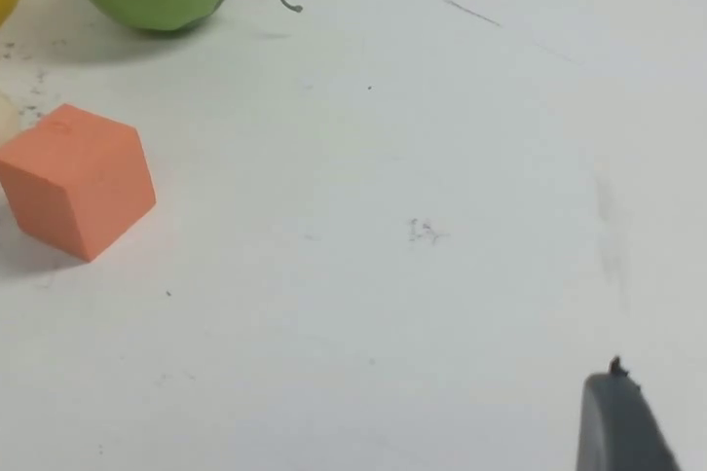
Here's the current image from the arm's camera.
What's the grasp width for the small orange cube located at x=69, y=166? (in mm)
Approximately 54 mm.

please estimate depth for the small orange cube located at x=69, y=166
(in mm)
Approximately 294 mm.

